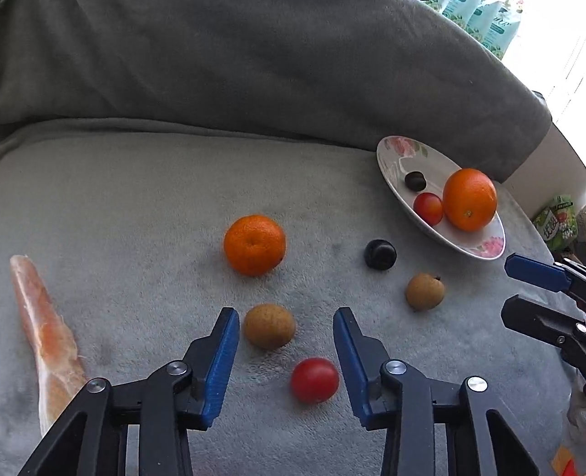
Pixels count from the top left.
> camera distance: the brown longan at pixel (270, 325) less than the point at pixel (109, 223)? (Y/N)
Y.
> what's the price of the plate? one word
Unknown
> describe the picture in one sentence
Blue and black gripper fingers reach over a gray surface with scattered round fruit-like items, a long pale pinkish object on the left, and a white plate holding a few more round items.
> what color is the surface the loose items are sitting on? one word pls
Gray
